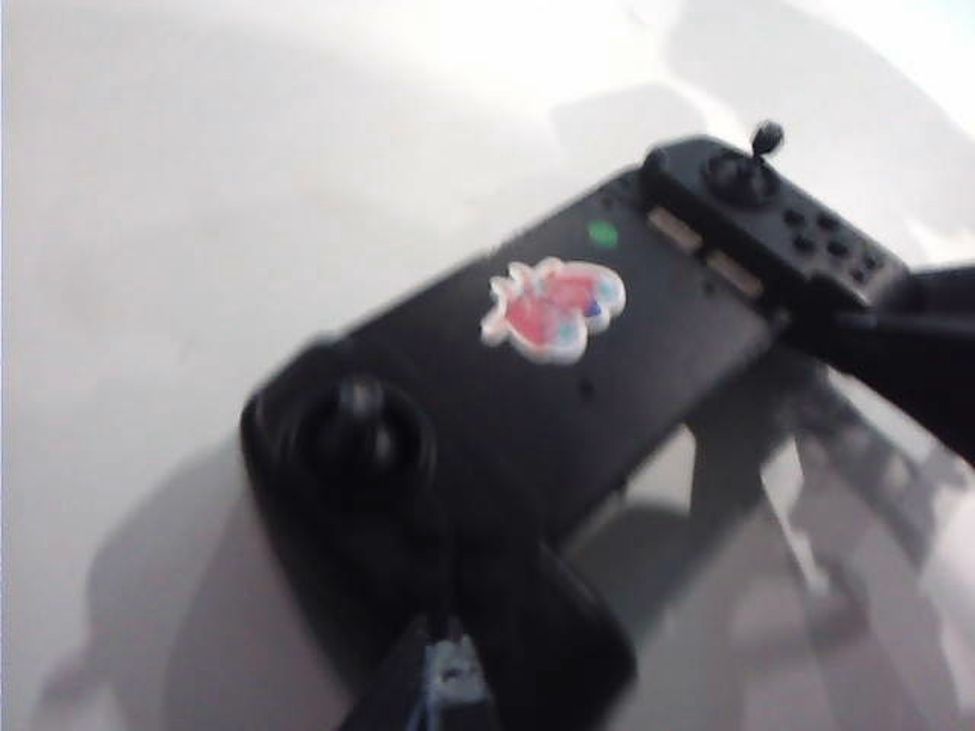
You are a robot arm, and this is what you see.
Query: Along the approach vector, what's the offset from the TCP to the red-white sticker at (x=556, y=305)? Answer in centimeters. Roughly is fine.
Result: 13 centimeters
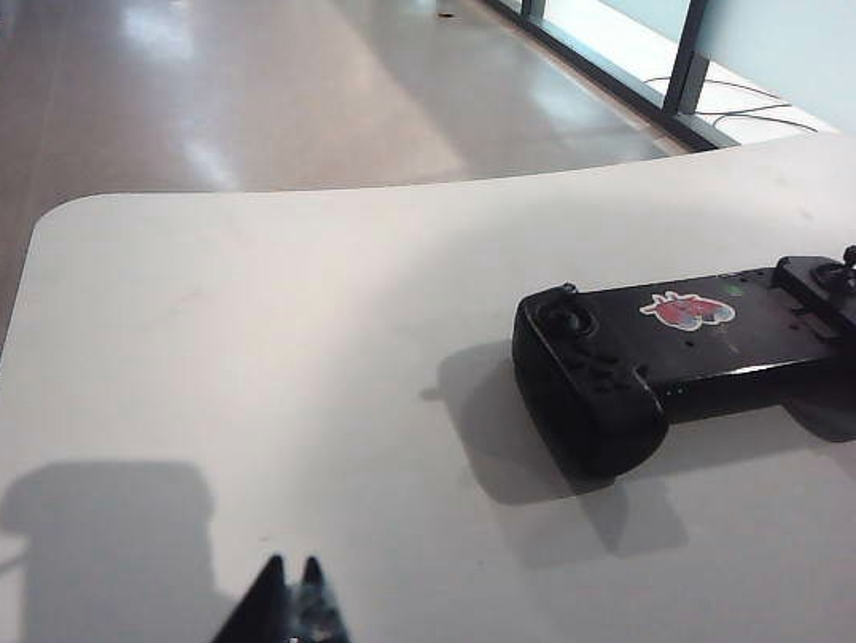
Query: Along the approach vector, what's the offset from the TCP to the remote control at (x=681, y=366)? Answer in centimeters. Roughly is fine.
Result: 24 centimeters
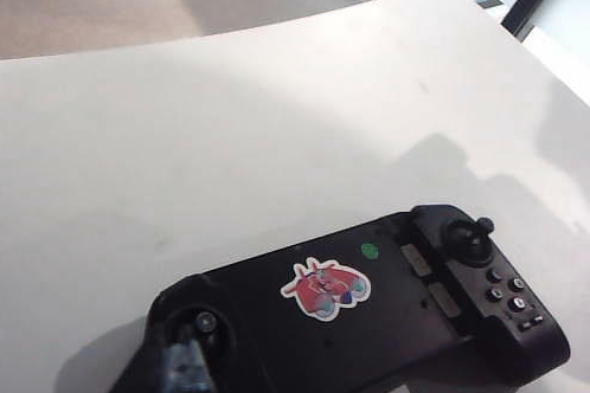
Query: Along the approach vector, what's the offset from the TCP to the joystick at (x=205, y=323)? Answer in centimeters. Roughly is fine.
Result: 11 centimeters
